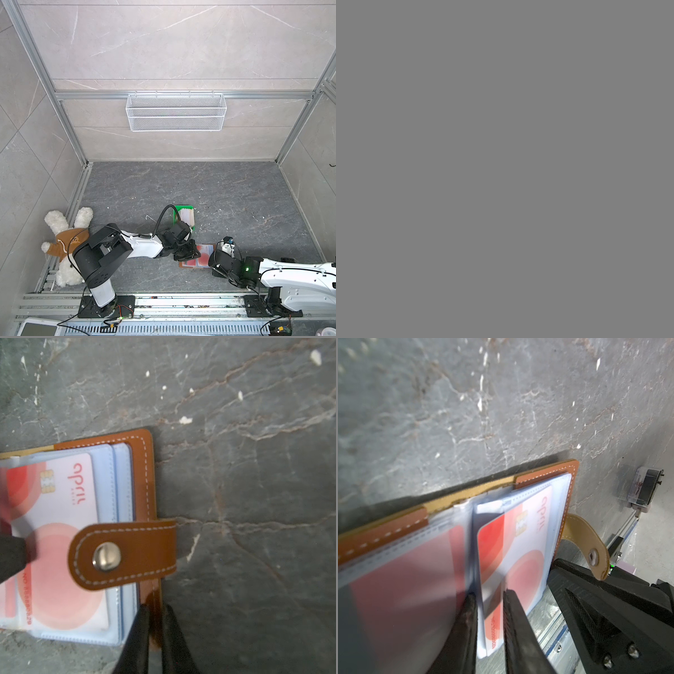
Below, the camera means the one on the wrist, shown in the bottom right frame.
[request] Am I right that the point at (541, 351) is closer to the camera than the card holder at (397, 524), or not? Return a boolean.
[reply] false
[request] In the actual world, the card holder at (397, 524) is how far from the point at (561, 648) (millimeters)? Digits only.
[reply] 339
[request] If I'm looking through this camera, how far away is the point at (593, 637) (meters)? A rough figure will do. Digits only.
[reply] 0.16
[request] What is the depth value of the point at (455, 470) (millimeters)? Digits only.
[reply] 67
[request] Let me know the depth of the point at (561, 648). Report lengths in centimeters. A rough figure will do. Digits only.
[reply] 30
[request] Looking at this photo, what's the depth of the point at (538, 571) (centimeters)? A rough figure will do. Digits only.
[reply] 13
